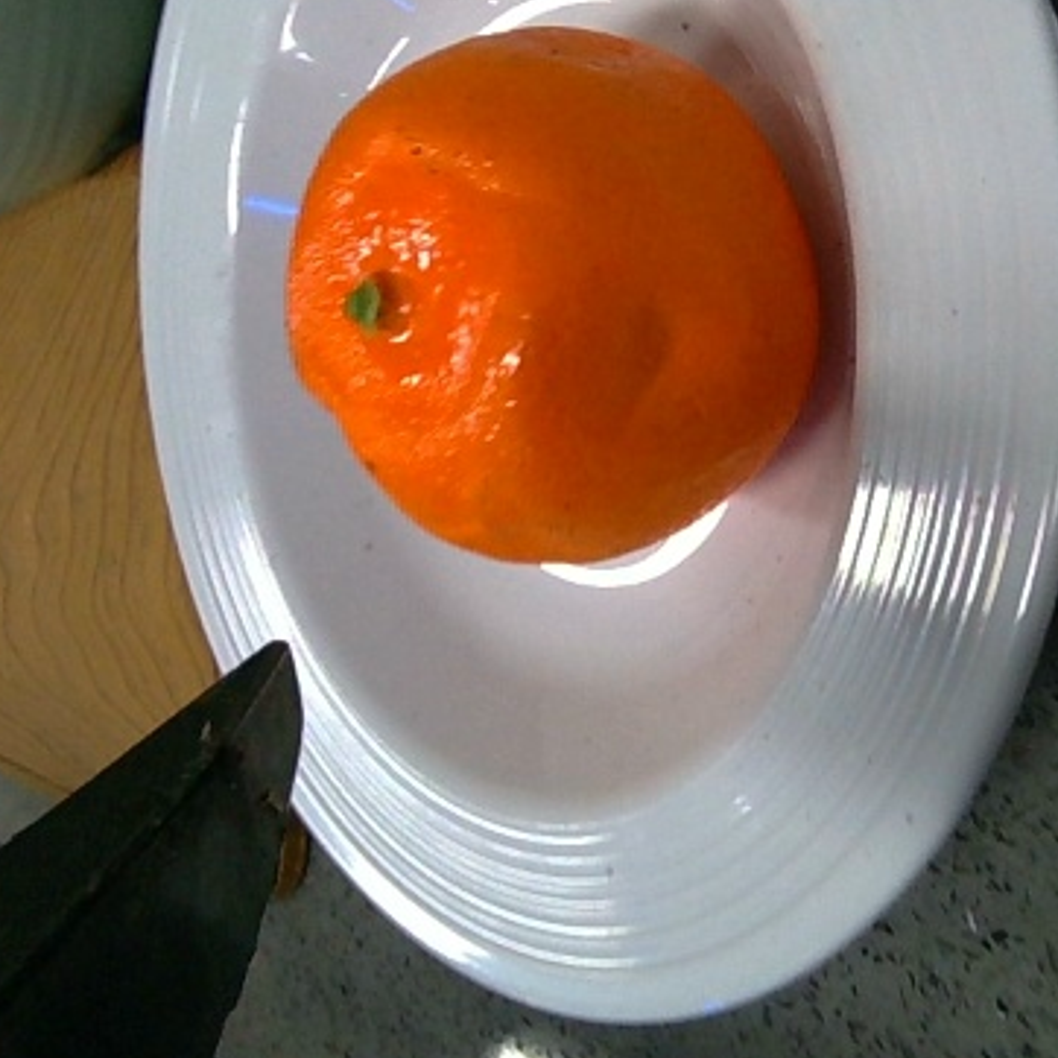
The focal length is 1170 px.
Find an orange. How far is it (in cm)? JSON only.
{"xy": [556, 299], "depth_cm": 13.2}
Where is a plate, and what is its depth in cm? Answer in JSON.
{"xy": [635, 787], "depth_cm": 17.5}
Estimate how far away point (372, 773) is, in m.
0.218
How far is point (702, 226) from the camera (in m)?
0.142
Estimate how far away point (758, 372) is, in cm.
14.7
